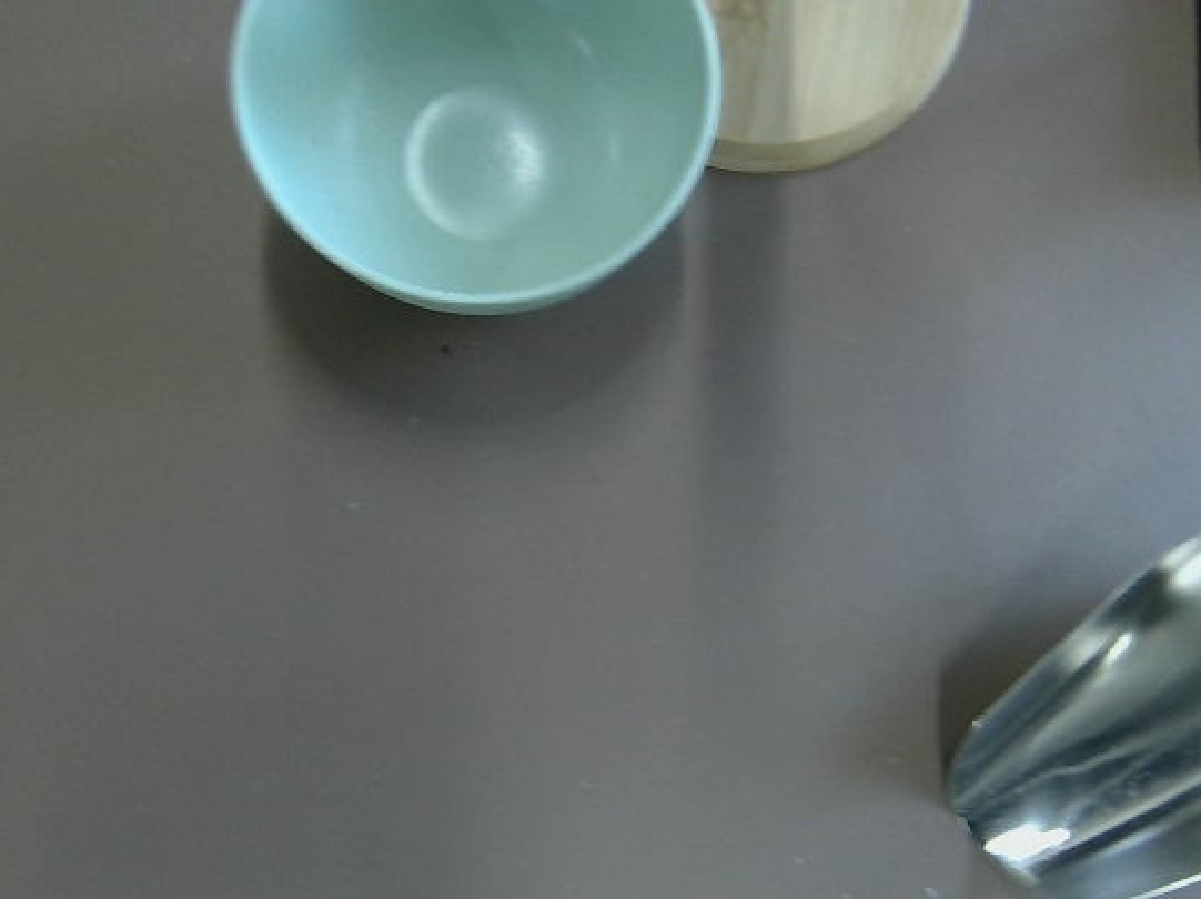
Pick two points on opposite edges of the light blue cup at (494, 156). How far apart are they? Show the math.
True span ≈ 12.5 cm
Edge pixels: (247, 156), (707, 156)
Span in pixels = 707 − 247 = 460 px
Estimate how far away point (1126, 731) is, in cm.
30.5
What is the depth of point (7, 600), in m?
0.311
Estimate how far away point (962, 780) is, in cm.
31.4
